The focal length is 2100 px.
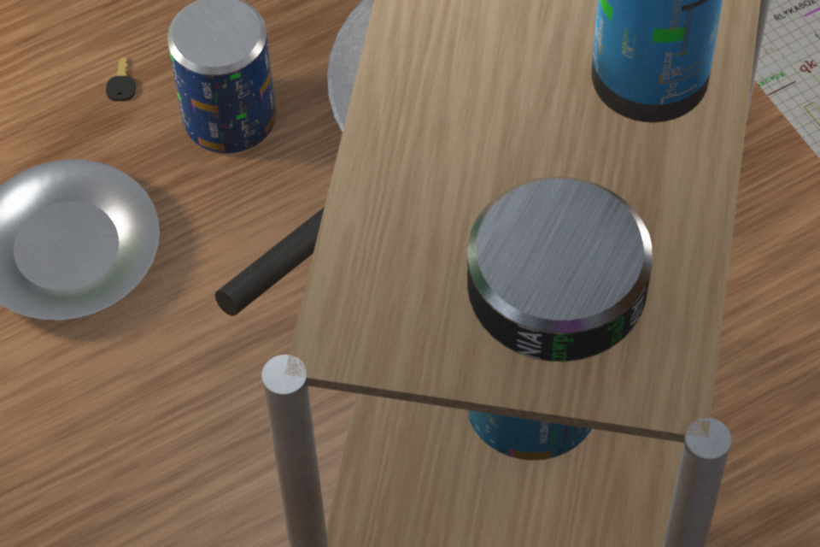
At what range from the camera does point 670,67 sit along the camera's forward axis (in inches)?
39.55

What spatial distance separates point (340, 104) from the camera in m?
1.620

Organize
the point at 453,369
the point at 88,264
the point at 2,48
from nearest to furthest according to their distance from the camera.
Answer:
the point at 453,369 < the point at 88,264 < the point at 2,48

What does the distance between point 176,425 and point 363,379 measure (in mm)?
571

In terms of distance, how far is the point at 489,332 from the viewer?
3.197 feet

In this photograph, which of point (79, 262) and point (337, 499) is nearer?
point (337, 499)

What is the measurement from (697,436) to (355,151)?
0.733 ft

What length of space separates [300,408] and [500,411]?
0.095 meters

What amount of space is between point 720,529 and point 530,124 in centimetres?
51.7

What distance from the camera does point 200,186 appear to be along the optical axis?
1.627 m

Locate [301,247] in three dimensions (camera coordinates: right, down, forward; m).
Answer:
(-0.079, -0.019, 1.524)

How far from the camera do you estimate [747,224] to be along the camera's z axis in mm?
1599

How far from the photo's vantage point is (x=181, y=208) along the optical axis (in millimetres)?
1616

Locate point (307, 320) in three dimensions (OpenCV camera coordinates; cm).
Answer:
(-4.8, 2.2, 98.7)

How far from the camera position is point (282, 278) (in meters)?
1.521

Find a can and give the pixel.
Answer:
(559,268)

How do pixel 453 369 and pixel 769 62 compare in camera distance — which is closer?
pixel 453 369

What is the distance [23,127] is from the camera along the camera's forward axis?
165.9cm
